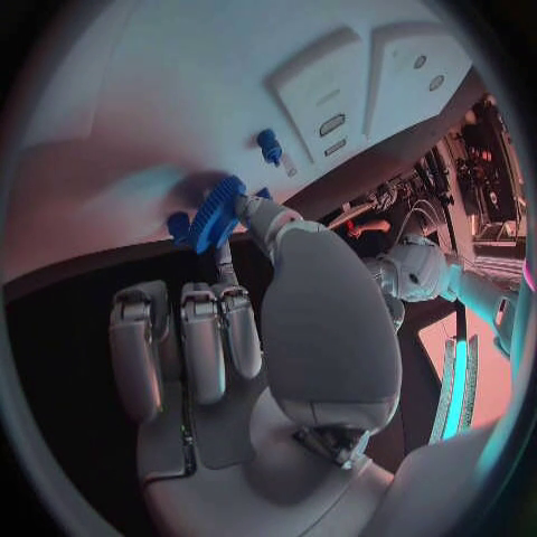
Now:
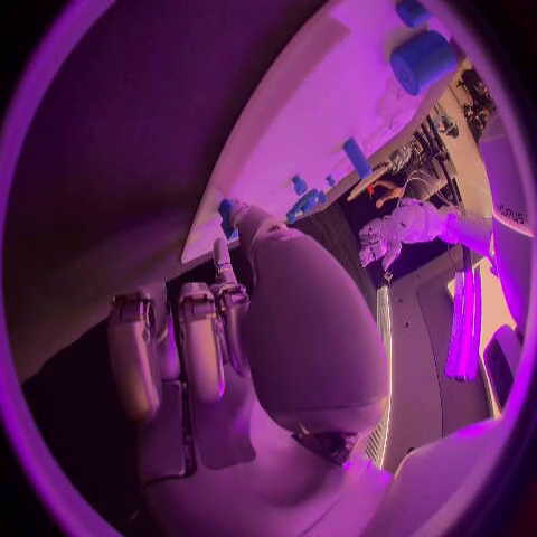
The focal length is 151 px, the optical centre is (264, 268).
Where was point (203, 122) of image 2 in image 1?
out of view
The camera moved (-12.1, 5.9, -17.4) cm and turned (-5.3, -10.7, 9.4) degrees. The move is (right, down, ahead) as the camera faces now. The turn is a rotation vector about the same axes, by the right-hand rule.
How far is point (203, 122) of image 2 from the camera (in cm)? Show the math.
Match in image 1: out of view, so can't triangulate
Depth ≈ 6.1 cm
